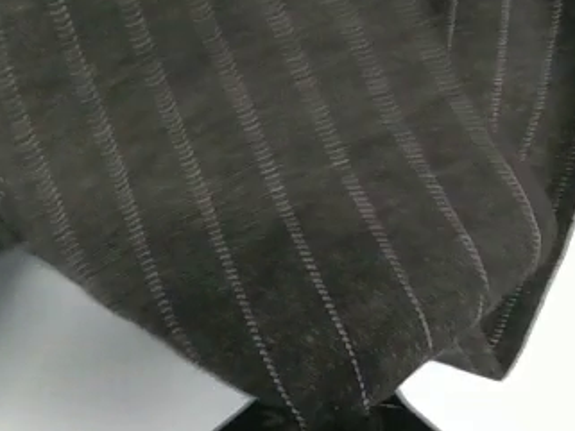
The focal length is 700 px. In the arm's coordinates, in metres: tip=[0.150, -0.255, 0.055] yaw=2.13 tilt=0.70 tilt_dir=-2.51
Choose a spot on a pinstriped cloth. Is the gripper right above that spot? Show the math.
Pinstriped cloth: pixel (276, 90)
Going straight down, the gripper lands at: (336, 313)
Error right in the picture ≈ -0.010 m
Error up in the picture ≈ 0.057 m
Picture right, in the arm's axes = (cos(yaw), sin(yaw)) = (cos(2.13), sin(2.13)) = (-0.531, 0.848)
Picture up, in the arm's axes = (-sin(yaw), cos(yaw)) = (-0.848, -0.531)
Move = error right × picture right + error up × picture up = -0.010 × (-0.531, 0.848) + 0.057 × (-0.848, -0.531) = (-0.043, -0.039) m
Goal = tip + move = (0.150, -0.255) + (-0.043, -0.039) = (0.107, -0.294) m
Length of the move = √((-0.043)² + (-0.039)²) = 0.058 m
Lined up (within 0.02 m)? 0.058 ≥ 0.02, so no
